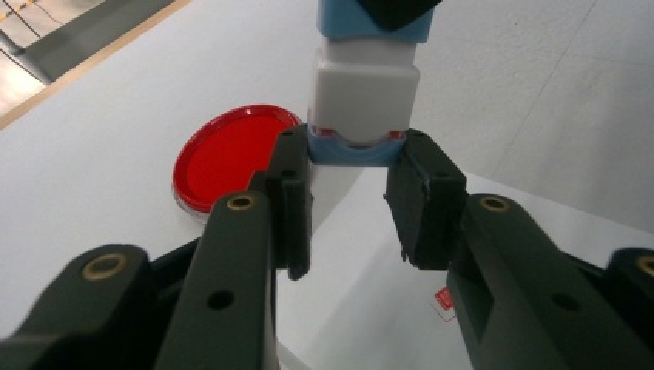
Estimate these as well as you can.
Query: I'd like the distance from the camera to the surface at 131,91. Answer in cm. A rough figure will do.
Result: Its depth is about 29 cm.
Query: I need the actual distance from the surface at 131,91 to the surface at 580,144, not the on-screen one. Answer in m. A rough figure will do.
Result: 0.32 m or so.
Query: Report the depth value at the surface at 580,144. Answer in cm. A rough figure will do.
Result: Somewhere near 15 cm.
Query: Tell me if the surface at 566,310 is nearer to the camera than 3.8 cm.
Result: no
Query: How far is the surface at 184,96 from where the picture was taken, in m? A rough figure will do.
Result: Looks like 0.26 m.
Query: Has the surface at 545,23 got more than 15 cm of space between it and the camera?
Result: yes
